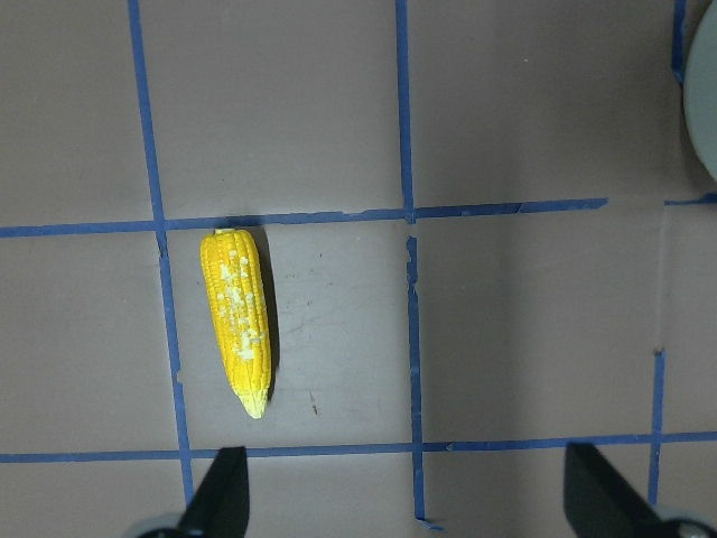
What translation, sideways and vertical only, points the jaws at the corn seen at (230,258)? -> left: 12.9 cm / up: 3.5 cm
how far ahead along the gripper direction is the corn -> around 29.5 cm
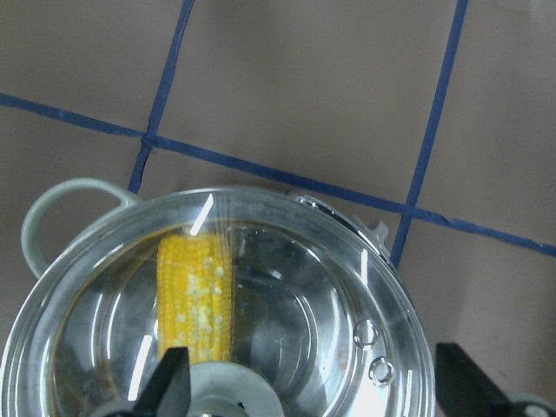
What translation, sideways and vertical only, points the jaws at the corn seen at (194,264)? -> left: 6.4 cm / up: 1.4 cm
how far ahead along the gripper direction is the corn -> around 8.7 cm
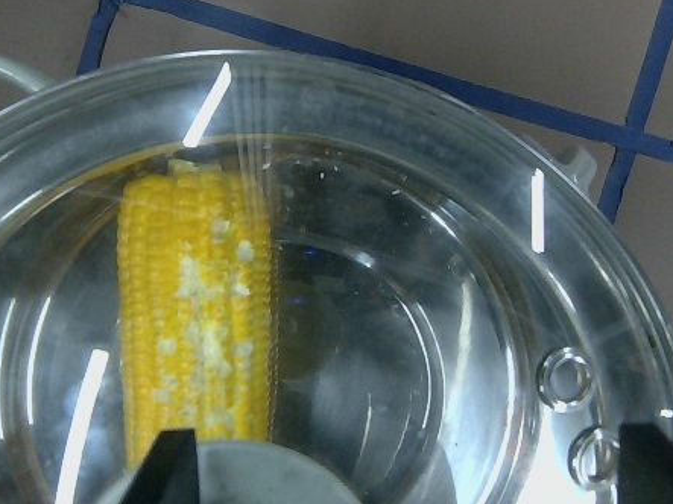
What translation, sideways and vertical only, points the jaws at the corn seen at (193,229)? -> left: 5.9 cm / up: 3.9 cm
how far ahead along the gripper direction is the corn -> around 5.5 cm
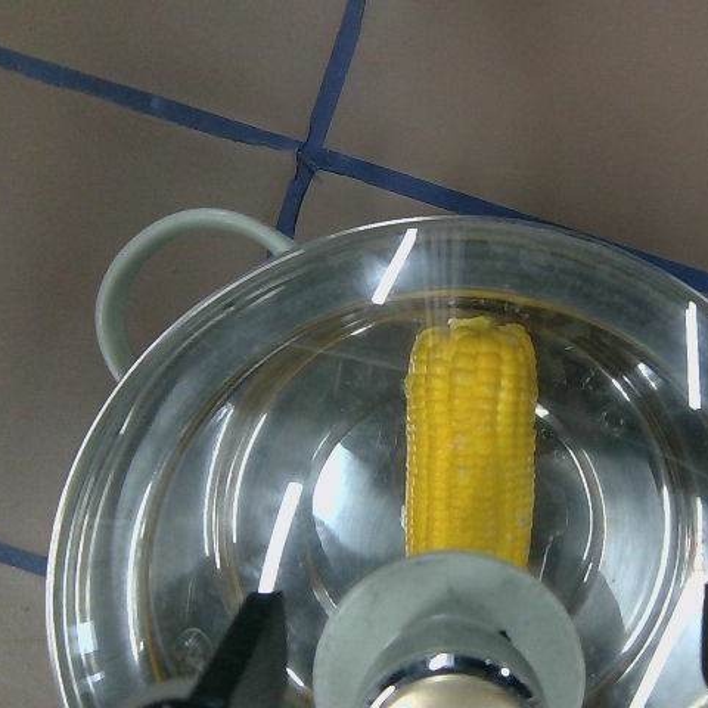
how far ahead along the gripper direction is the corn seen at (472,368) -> around 8.7 cm
